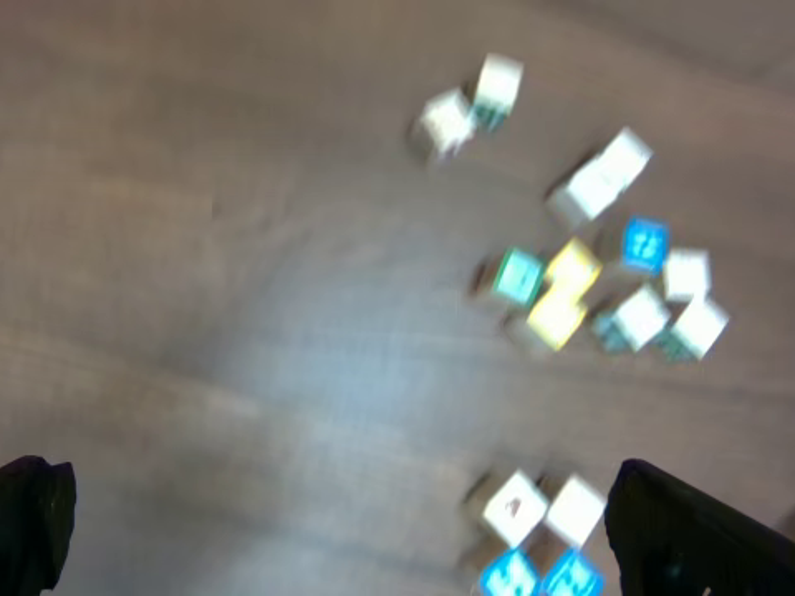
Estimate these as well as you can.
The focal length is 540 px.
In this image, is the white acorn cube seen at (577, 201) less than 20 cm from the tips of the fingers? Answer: No.
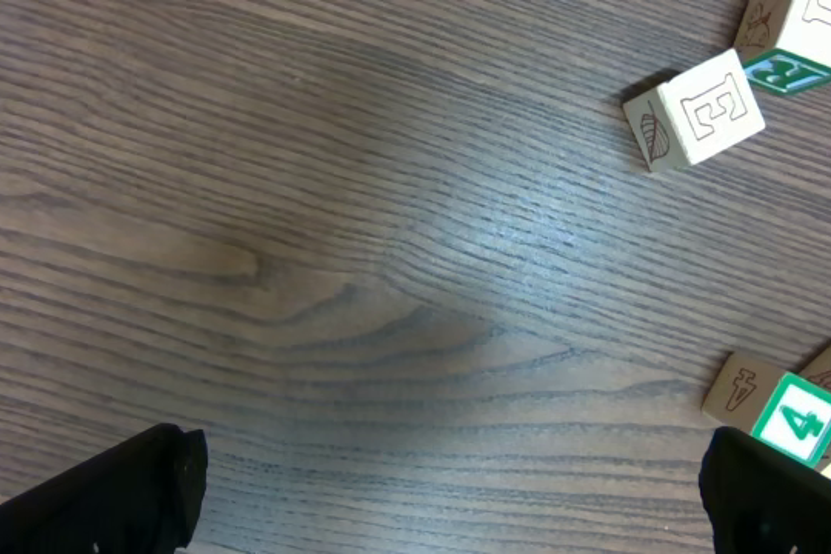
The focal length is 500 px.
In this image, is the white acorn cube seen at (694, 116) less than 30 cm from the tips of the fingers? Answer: Yes.
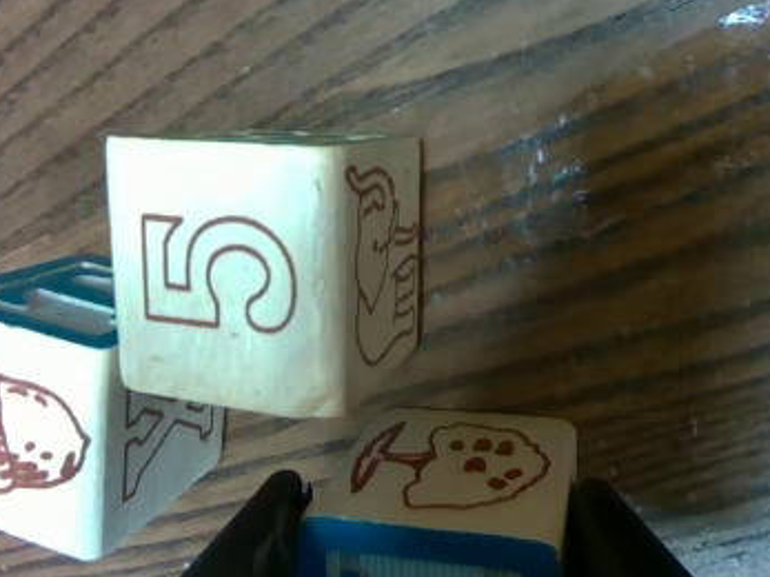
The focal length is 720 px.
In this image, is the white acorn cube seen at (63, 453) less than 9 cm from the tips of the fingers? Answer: Yes.
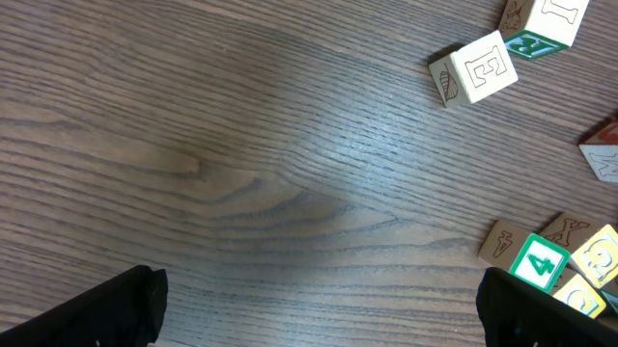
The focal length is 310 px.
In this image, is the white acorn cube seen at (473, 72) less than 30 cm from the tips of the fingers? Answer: Yes.
